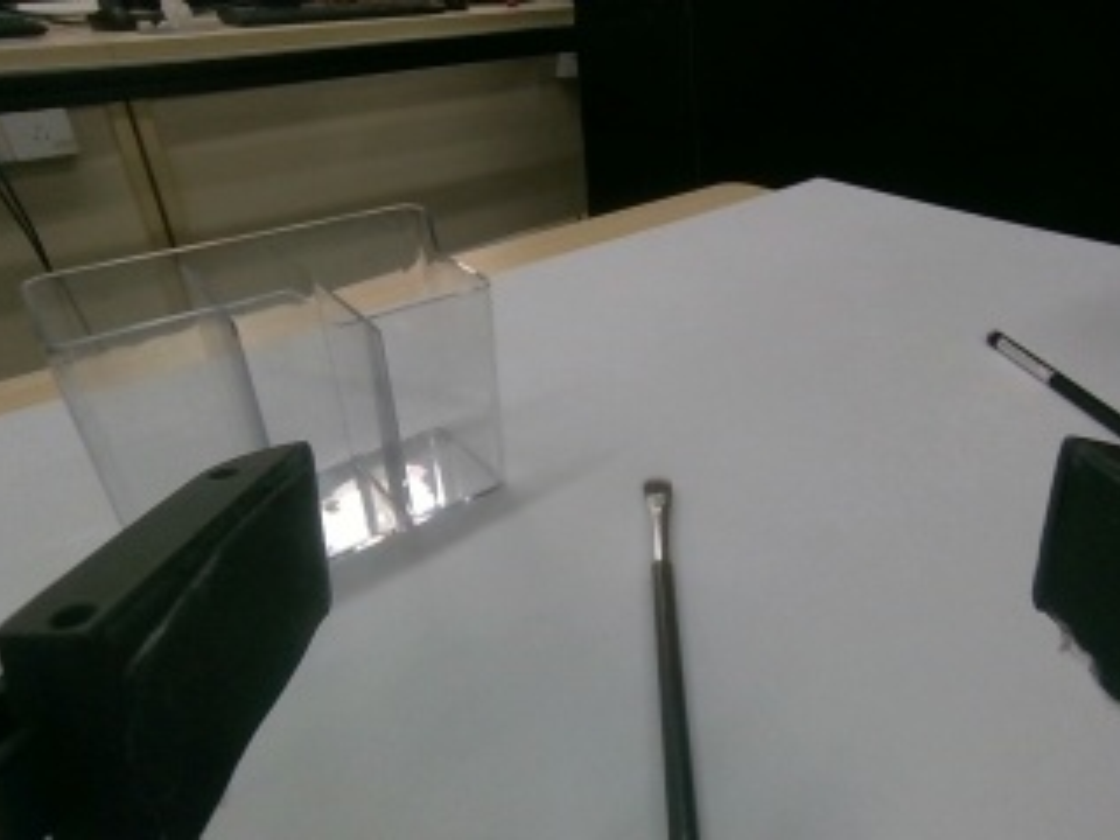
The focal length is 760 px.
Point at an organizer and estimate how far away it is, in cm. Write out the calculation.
Position in the image: (236, 344)
Edge pixels: (81, 436), (493, 355)
Span in pixels = sqrt((493 - 81)**2 + (436 - 355)**2) = 420 px
Real span ~ 12.4 cm
Depth = focal length * real span / span in pixels = 760 * 12.4 / 420 = 22.4 cm
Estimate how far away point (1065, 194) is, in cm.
99.5
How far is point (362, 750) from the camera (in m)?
0.20
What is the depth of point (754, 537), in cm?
27.8
